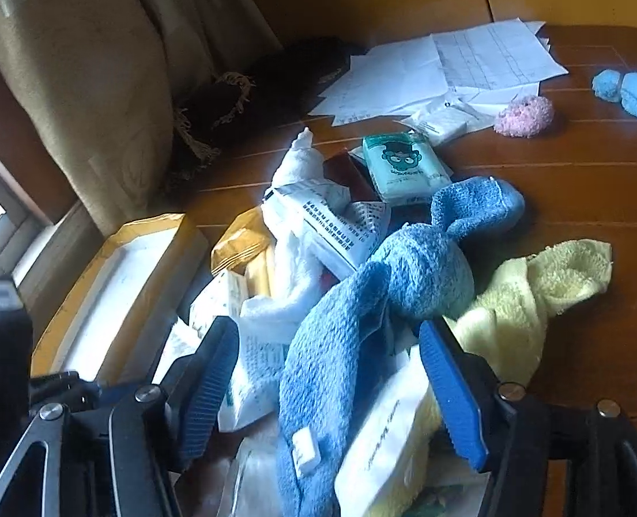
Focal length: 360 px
Could you estimate how far the yellow cloth near <534, 296> is from the camera?
[A] 11in
[B] 5in

[B]

Depth-wise, the point at <127, 63> or the point at <441, 40>: which comes first?
[A] the point at <127, 63>
[B] the point at <441, 40>

[A]

Estimate depth: the point at <184, 205>.
[A] 12in
[B] 26in
[C] 17in
[D] 39in

[C]

